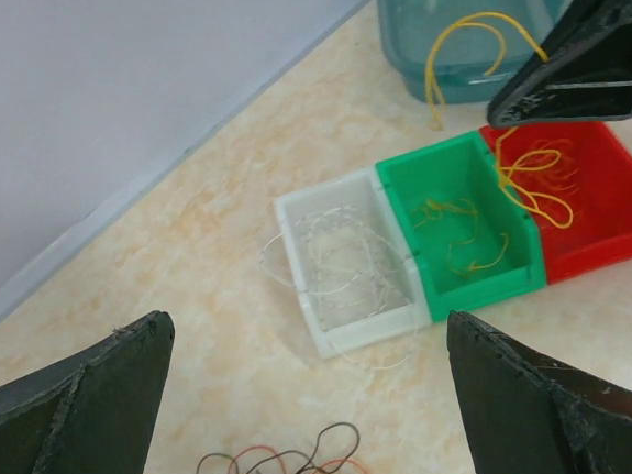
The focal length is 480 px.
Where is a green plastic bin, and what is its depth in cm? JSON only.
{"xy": [441, 174], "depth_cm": 56.0}
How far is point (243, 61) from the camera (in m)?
0.73
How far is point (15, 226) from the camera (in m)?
0.62
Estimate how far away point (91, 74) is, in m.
0.58
